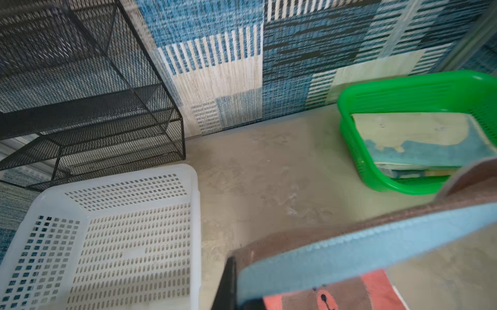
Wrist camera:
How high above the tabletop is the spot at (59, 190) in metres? 0.099
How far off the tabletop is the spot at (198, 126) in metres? 0.020
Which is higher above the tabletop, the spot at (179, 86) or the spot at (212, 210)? spot at (179, 86)
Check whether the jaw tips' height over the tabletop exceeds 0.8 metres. no
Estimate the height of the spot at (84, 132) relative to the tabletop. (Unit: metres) 0.102
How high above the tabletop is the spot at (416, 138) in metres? 0.053
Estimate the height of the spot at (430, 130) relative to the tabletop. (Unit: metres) 0.054
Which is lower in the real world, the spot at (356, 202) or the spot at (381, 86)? spot at (356, 202)
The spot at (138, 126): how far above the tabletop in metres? 0.082
